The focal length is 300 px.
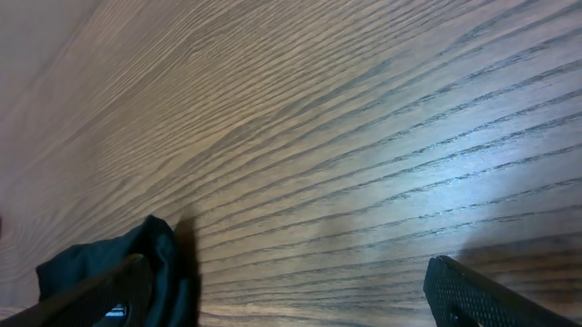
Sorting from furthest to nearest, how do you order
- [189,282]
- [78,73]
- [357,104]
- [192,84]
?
[78,73]
[192,84]
[189,282]
[357,104]

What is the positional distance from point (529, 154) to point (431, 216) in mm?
45

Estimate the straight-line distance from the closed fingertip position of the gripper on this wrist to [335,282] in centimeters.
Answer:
7.4

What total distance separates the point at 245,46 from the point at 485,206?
0.180m

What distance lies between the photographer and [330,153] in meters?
0.168

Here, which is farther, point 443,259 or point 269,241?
point 269,241

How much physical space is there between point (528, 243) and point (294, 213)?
0.362ft

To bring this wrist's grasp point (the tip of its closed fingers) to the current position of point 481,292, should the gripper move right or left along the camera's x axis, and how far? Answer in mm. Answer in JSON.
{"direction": "right", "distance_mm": 45}

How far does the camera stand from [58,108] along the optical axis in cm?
43.3

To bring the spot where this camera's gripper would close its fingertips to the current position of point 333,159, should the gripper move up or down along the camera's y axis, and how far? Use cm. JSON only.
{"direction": "up", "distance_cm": 3.6}

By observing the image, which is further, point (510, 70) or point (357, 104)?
point (357, 104)

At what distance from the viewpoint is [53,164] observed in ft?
1.379

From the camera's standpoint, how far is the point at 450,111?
0.134m

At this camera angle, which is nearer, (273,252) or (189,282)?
(273,252)

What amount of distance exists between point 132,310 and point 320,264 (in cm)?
10.2

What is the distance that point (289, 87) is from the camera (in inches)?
7.45

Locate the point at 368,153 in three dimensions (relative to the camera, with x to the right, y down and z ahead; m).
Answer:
(0.042, -0.004, 0.155)

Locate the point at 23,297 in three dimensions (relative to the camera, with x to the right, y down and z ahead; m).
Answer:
(-0.390, 0.199, 0.430)

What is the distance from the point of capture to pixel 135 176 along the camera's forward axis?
286mm

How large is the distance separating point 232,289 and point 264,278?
30 mm

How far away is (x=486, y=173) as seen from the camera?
124mm

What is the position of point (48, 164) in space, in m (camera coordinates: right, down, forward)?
(-0.354, 0.004, 0.430)

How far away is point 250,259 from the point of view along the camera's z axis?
0.632 ft

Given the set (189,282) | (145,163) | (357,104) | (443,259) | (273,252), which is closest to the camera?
(443,259)

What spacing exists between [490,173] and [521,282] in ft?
0.143

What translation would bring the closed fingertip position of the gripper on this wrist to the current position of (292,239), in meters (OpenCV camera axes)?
(0.002, 0.011, 0.081)

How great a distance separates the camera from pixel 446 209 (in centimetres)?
13.1
